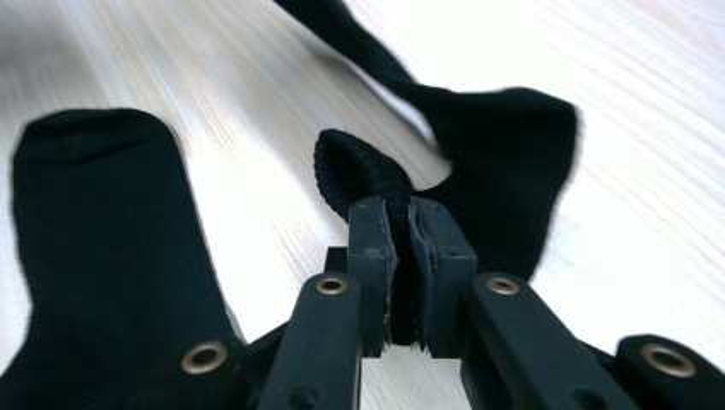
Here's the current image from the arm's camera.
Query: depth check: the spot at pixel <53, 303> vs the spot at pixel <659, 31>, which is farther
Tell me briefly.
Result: The spot at pixel <659, 31>, by depth.
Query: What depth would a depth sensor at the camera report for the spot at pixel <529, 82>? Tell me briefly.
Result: 21.2 cm from the camera.
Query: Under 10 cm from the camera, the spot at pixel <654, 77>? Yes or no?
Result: No
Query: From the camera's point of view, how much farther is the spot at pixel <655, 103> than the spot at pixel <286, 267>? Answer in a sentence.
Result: The spot at pixel <655, 103> is farther by 3.0 cm.
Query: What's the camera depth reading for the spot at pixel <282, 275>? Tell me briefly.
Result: 17.1 cm, roughly.
